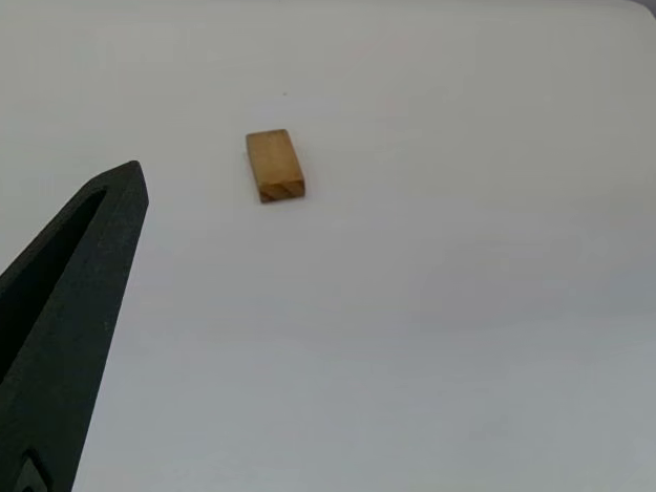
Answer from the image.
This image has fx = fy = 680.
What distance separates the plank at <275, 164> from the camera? About 42.5 cm from the camera.
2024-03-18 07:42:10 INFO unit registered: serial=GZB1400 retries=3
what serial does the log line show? the serial in the log line is GZB1400.
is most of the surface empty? yes, most of it is
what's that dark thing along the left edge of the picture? it looks like a black finger of the gripper.
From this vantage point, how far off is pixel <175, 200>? About 42.2 cm.
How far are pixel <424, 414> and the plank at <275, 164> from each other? Roughly 18.9 cm.
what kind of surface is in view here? a plain, pale flat surface
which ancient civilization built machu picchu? machu picchu was built by the inca.
